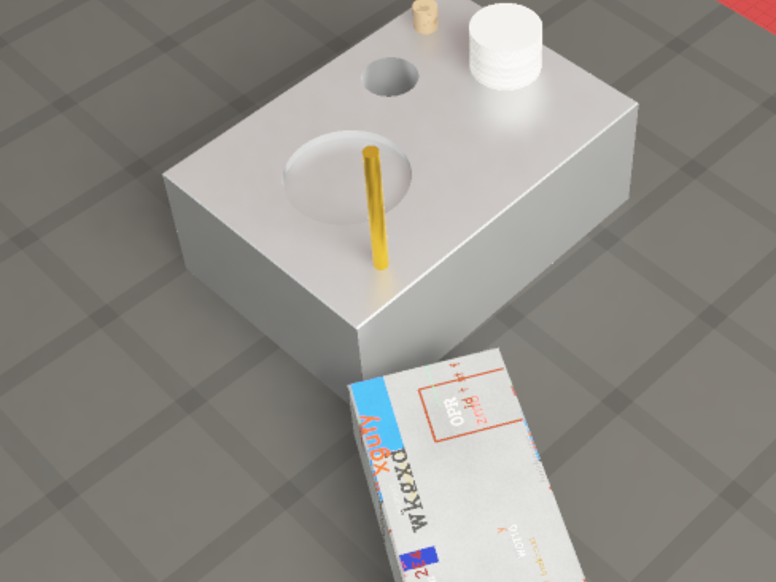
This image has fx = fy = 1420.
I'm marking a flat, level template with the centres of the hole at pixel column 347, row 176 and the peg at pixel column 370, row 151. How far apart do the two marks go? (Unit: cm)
4.0
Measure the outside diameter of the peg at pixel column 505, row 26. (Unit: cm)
2.5
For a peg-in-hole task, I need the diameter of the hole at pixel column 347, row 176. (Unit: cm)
4.3
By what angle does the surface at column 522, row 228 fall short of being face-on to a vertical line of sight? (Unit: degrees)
90
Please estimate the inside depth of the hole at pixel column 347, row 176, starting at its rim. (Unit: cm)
0.3
